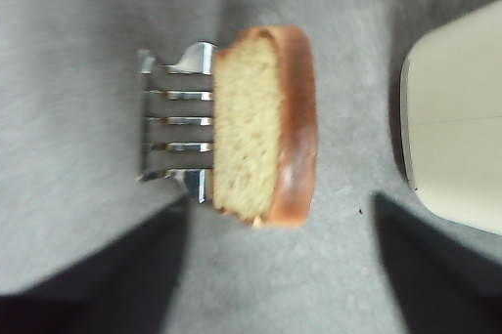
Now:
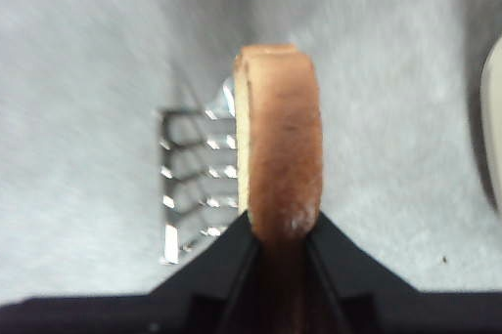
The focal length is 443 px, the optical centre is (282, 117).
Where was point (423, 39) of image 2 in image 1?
[361, 37]
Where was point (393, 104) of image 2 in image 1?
[335, 83]
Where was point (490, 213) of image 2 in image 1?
[398, 176]
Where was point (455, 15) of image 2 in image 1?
[386, 24]
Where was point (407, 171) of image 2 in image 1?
[340, 137]
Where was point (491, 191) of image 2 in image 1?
[400, 161]
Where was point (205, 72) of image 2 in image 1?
[188, 33]
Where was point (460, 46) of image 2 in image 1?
[387, 47]
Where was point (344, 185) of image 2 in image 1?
hidden
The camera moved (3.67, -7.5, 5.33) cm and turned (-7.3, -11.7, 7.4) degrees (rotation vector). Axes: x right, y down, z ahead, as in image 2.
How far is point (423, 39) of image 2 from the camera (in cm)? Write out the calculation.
In image 1: (361, 37)
Lens distortion: small
With the camera's turn undone = (361, 37) rotated by (7.3, 11.7, -7.4) degrees = (448, -46)
Disparity in y = -46 - 39 = -85 px
Pixels from centre = -46 - 117 = -163 px
Depth = (focal length * move down - pixels from centre * move ahead) / disparity = (443 * (-7.5) - (-163) * 5.33) / (-85) = (-3322.5 - (-868.79)) / (-85) = -2453.71 / (-85) = 28.9 cm
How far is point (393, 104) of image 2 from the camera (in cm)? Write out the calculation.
In image 1: (335, 83)
Lens distortion: small
With the camera's turn undone = (335, 83) rotated by (7.3, 11.7, -7.4) degrees = (423, 9)
Disparity in y = 9 - 104 = -95 px
Pixels from centre = 9 - 117 = -108 px
Depth = (focal length * move down - pixels from centre * move ahead) / disparity = (443 * (-7.5) - (-108) * 5.33) / (-95) = (-3322.5 - (-575.64)) / (-95) = -2746.86 / (-95) = 28.9 cm
